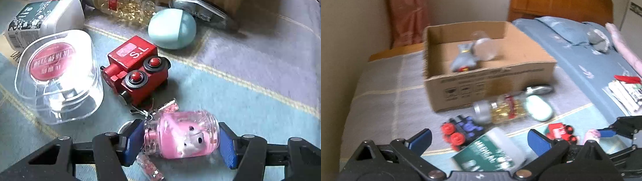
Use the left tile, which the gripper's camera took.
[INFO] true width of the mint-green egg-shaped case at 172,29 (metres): 0.052
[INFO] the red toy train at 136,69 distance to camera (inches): 6.9
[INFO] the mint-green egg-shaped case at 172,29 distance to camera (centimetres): 21.6
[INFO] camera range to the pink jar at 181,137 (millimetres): 125
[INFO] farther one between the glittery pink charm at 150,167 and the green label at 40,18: green label
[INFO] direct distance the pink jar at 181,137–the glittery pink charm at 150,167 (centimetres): 3.3
